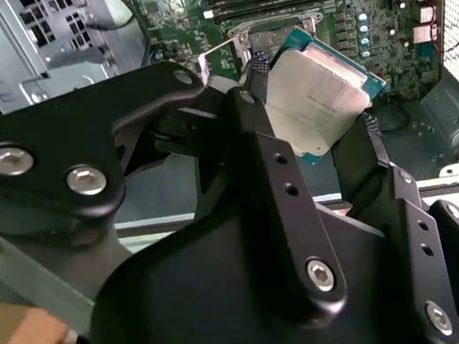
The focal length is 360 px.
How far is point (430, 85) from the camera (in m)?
0.393
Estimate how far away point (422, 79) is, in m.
0.380
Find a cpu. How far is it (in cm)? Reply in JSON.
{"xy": [315, 100], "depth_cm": 14.5}
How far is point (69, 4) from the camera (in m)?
0.367
